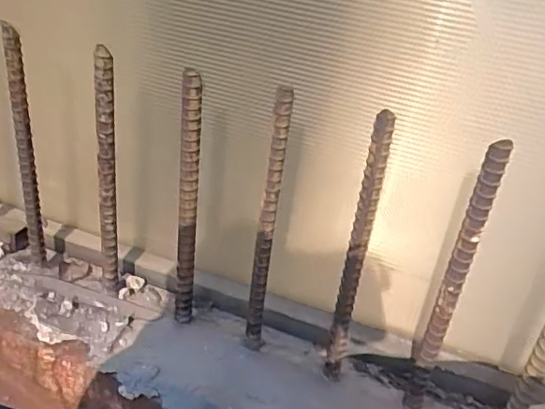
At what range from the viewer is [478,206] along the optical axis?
21.20 inches

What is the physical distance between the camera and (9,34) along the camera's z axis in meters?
0.600

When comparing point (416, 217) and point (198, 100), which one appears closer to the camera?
point (198, 100)

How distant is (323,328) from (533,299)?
0.247 metres

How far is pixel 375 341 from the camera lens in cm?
74.1

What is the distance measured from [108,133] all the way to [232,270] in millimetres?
266

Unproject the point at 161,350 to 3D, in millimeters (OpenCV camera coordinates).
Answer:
(-137, 179, 712)

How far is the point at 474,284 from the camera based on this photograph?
0.723m

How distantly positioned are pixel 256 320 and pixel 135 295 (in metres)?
0.182

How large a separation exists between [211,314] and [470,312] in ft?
1.063

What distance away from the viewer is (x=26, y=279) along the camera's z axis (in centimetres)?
75.0

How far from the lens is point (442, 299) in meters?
0.603

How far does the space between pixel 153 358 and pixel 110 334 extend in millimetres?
61

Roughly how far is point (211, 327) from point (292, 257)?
14.0 cm

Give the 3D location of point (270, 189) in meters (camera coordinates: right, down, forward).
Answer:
(-0.003, -0.016, 0.600)

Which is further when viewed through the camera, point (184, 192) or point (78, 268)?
point (78, 268)

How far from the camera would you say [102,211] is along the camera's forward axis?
0.687m

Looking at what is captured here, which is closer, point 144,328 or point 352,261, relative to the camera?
point 352,261

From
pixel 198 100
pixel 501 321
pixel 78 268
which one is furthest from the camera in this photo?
pixel 78 268

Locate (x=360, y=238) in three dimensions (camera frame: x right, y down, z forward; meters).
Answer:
(0.088, 0.034, 0.596)

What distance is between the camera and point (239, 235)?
0.760m

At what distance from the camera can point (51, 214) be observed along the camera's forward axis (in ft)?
2.790

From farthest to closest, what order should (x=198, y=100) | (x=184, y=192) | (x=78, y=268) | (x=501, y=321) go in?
(x=78, y=268) > (x=501, y=321) > (x=184, y=192) > (x=198, y=100)
